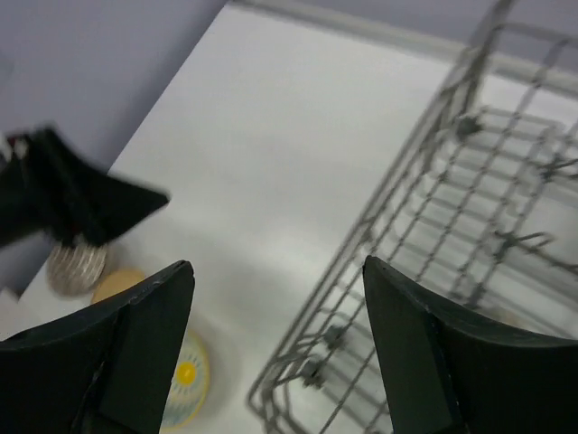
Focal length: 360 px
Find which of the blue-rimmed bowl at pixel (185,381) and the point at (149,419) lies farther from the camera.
I think the blue-rimmed bowl at pixel (185,381).

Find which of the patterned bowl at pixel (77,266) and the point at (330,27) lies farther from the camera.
I think the point at (330,27).

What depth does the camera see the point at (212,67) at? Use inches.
The camera is 27.0 in from the point at (212,67).

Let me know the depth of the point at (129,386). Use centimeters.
9.0 cm or so.

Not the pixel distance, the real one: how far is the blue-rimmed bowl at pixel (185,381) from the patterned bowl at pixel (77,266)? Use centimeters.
24.0 cm

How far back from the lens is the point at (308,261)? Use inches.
Its depth is about 20.0 in.

